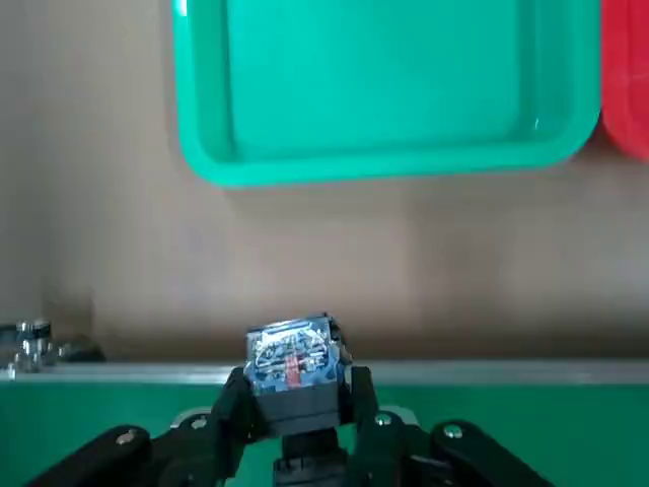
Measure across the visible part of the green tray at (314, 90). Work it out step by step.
Real size ≈ 26.6 cm
Edge pixels: (177, 93), (598, 93)
Size in pixels = 598 − 177 = 421 px
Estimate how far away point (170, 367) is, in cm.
24.5
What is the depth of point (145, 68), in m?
0.301
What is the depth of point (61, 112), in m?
0.314
